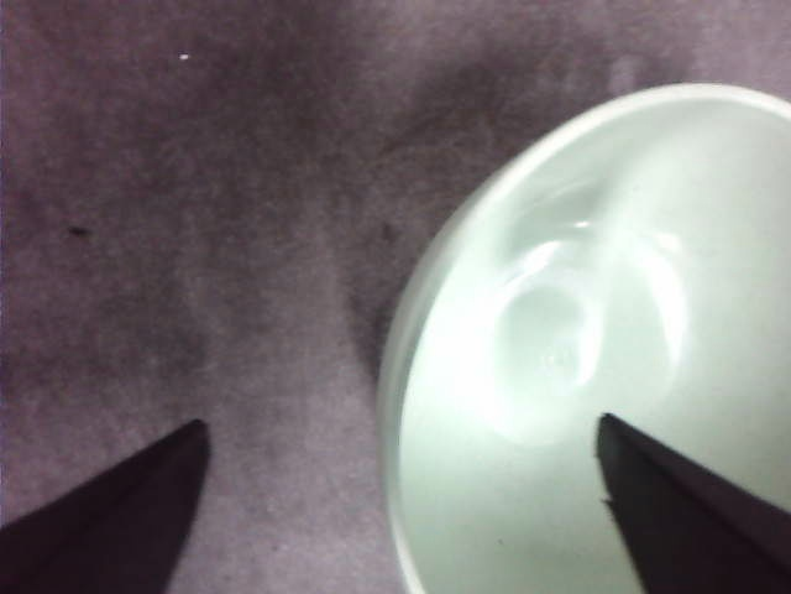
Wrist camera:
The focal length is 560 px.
[request] The bowl near (581, 335) — left of the gripper or not?
[reply] No
[request] In the direction the gripper is pointing, how far off is the bowl near (581, 335)? Use cm.
[reply] About 5.0 centimetres
